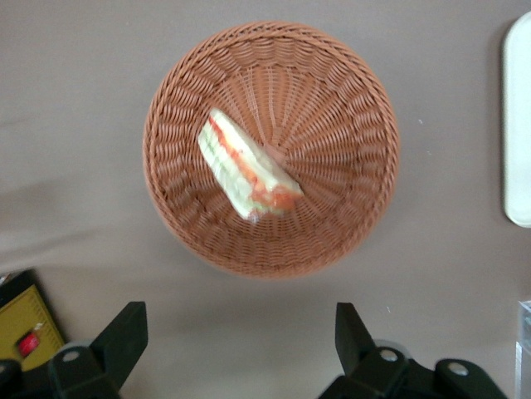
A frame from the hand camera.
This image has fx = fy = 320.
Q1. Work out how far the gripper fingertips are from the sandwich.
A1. 184 millimetres

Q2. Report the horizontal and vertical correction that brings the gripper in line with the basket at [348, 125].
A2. 114 millimetres to the right; 109 millimetres up

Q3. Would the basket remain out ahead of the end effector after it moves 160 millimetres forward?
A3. yes

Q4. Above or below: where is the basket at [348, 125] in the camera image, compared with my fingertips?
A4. above

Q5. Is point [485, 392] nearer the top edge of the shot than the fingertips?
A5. no

